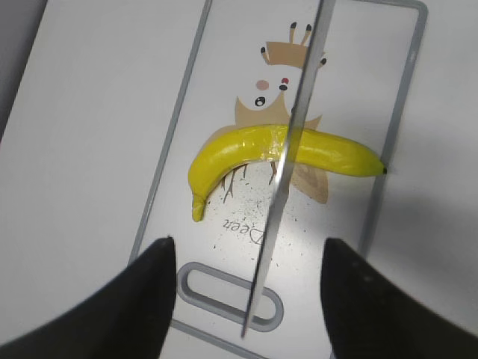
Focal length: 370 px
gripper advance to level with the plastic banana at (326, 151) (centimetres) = 20.3
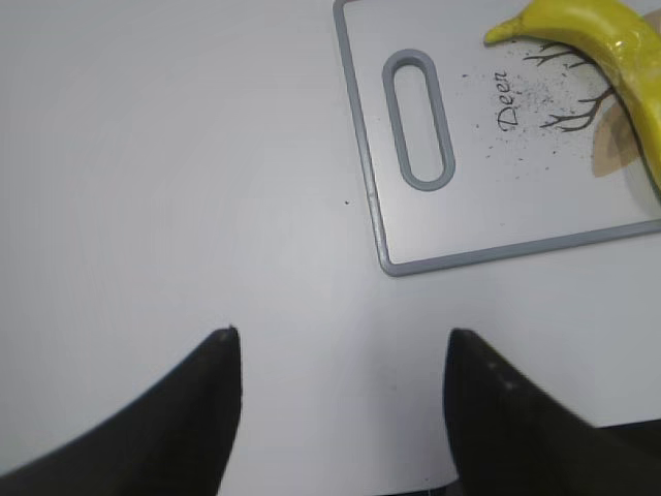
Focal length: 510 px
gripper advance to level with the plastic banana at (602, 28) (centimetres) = 27.1
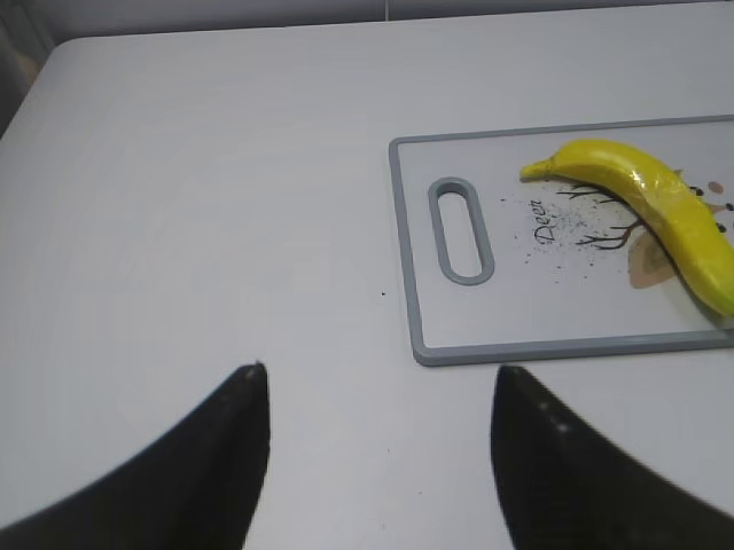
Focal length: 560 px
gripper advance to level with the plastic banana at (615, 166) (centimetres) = 32.9
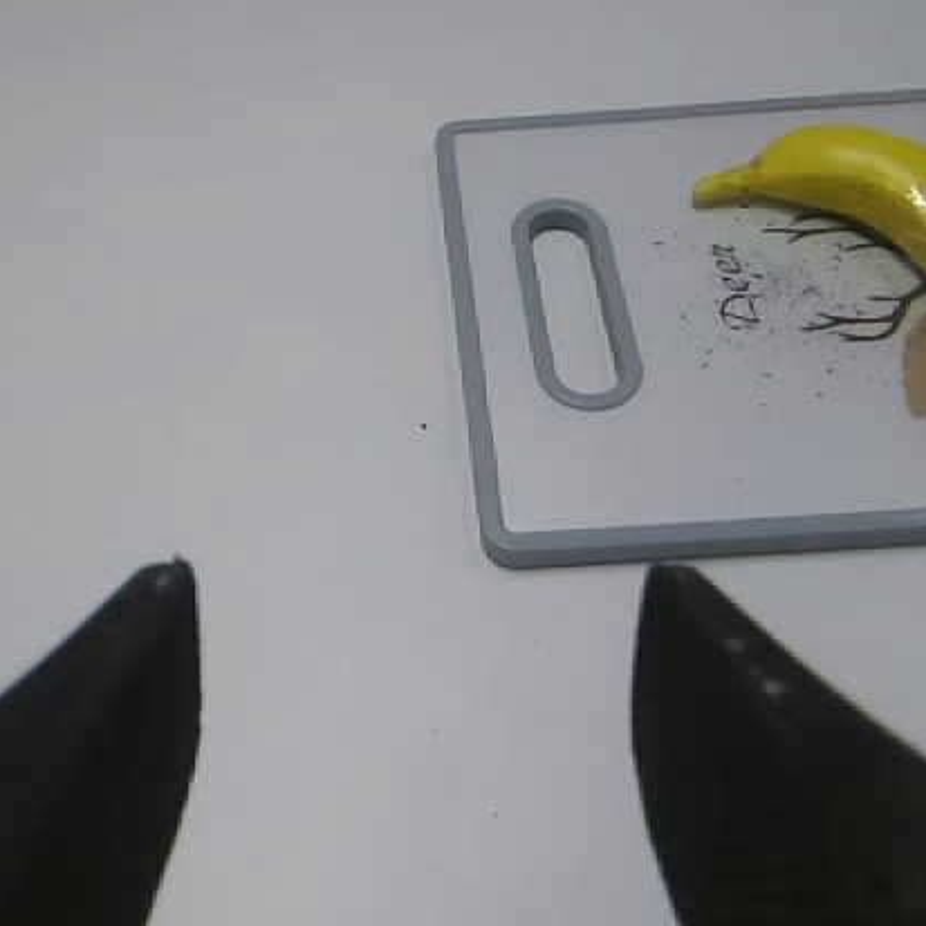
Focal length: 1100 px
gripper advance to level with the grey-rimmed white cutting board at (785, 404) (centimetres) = 26.6
